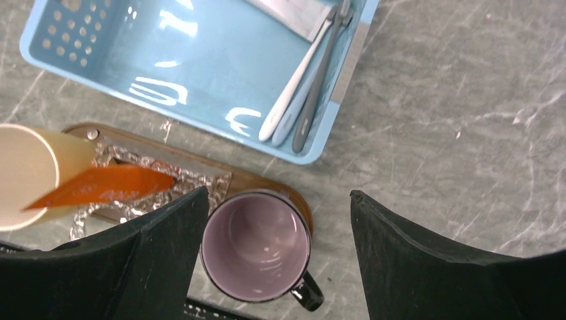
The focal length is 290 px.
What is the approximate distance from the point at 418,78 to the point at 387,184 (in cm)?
13.5

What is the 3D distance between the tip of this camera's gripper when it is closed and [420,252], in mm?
88

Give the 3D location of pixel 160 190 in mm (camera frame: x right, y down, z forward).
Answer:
(-113, 28, 255)

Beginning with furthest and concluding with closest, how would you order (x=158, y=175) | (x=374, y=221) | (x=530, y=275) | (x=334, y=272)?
(x=334, y=272) → (x=158, y=175) → (x=374, y=221) → (x=530, y=275)

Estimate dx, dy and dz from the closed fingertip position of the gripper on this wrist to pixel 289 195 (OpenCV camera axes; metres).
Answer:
(0.007, 0.021, 0.170)

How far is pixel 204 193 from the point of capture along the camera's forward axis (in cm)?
14.5

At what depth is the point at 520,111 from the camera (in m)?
0.353

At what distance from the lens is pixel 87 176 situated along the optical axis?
18.1cm

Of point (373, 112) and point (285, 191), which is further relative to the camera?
point (373, 112)

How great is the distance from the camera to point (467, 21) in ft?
1.163

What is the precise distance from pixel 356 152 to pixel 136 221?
0.285 m

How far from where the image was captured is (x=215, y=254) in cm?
25.0

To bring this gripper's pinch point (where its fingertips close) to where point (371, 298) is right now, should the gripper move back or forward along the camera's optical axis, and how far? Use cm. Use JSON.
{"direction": "back", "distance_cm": 4.0}

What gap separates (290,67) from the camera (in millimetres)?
346

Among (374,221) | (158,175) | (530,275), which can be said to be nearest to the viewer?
(530,275)

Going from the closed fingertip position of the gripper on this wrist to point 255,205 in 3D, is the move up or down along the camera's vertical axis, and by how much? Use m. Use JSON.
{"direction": "down", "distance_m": 0.029}

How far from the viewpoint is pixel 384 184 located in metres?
0.348

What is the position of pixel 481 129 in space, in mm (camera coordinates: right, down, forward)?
(237, -35, 351)

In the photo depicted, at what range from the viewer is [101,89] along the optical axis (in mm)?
264

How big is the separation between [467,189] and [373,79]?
0.579 feet

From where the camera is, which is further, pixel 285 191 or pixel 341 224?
pixel 341 224

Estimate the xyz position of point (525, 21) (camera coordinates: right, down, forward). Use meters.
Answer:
(0.295, -0.170, 0.356)

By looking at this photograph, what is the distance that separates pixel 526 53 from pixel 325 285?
378 mm

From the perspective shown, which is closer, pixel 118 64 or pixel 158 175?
pixel 158 175

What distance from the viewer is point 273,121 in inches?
13.20

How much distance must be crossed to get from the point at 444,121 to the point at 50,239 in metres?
0.495

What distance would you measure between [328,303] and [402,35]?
1.108 ft
